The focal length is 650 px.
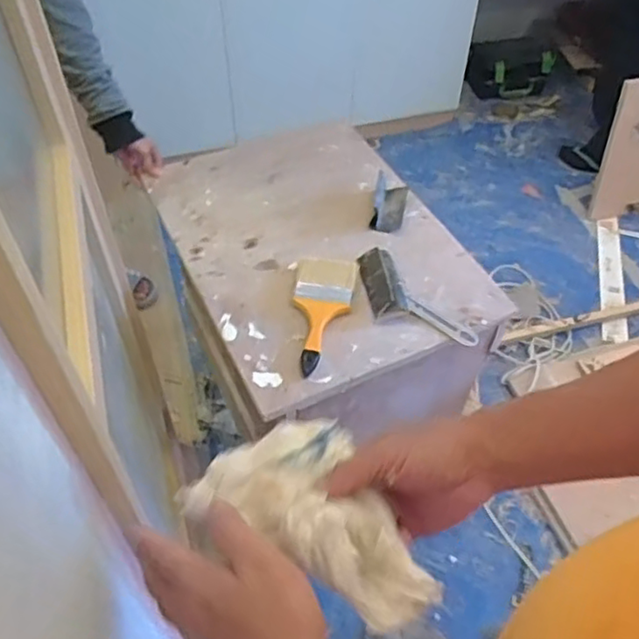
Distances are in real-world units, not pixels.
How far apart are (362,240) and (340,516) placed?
0.735 m

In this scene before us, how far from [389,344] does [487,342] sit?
17.4 cm

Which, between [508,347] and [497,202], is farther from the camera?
[497,202]

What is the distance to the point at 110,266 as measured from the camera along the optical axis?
3.166ft

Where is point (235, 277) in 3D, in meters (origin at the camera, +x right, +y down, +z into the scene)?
(-0.138, -0.069, 1.056)

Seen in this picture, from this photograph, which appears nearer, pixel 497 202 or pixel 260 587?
pixel 260 587

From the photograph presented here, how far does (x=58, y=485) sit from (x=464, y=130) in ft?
7.423

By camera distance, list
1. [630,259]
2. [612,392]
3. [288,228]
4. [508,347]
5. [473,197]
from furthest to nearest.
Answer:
[473,197] > [630,259] > [508,347] > [288,228] > [612,392]

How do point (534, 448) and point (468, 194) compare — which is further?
point (468, 194)

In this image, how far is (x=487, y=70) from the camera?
7.942ft

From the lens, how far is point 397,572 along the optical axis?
411 millimetres

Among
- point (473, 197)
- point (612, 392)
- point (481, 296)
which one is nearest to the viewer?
point (612, 392)

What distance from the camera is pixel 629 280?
1885 millimetres

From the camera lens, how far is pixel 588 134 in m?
2.431

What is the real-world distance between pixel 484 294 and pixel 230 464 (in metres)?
0.659

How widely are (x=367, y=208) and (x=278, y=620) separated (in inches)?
34.73

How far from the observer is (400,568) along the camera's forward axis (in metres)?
0.412

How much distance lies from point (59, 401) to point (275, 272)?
63.7 centimetres

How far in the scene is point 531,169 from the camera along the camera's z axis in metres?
2.230

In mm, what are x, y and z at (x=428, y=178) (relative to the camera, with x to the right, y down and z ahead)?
(368, -477, 2182)

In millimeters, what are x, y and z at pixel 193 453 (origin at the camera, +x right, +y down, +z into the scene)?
(-287, 304, 1474)

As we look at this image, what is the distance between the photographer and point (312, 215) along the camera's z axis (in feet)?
3.837

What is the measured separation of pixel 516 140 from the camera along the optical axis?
7.783ft
